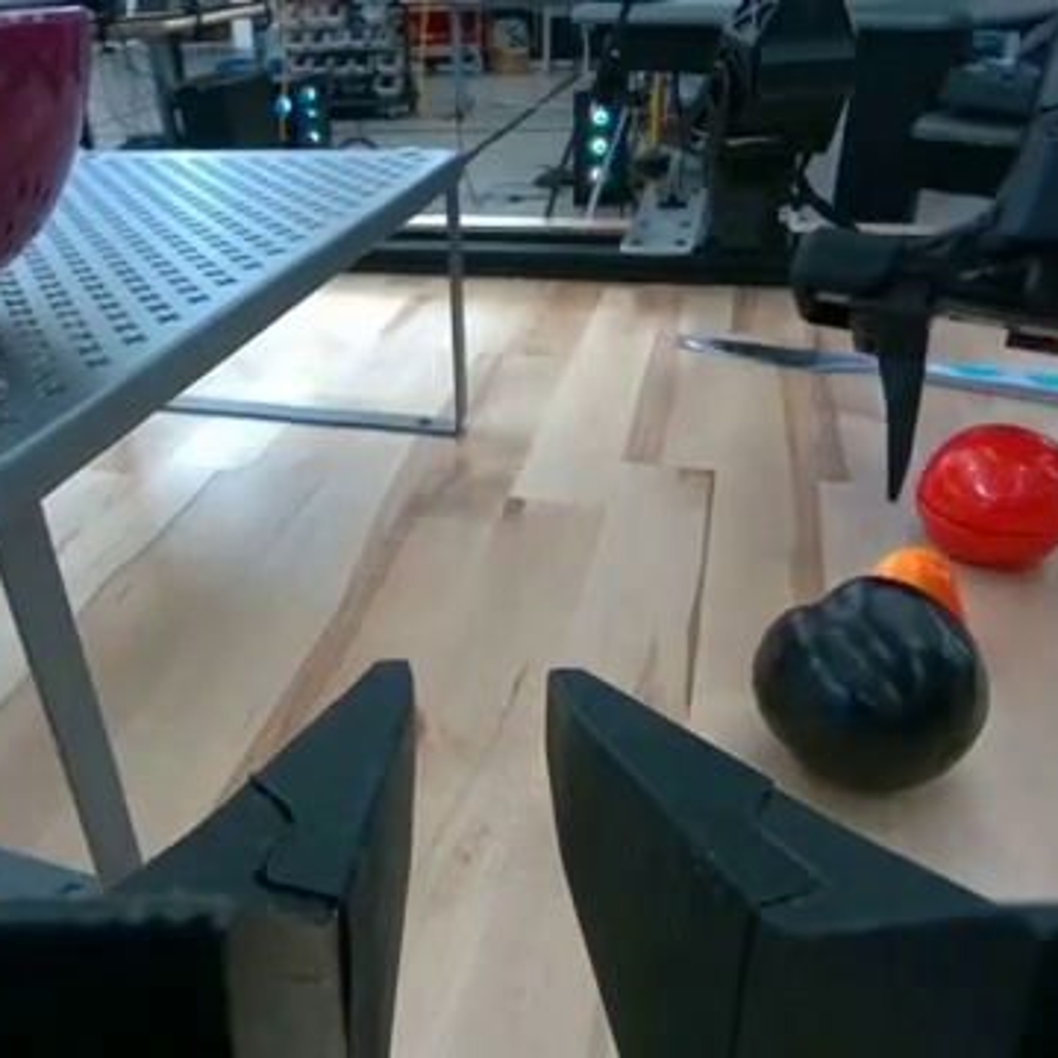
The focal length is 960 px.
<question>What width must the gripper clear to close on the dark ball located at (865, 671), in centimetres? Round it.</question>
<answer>6 cm.</answer>
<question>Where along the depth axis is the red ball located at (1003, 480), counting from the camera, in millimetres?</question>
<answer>340 mm.</answer>
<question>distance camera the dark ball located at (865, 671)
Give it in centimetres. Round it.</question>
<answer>25 cm.</answer>
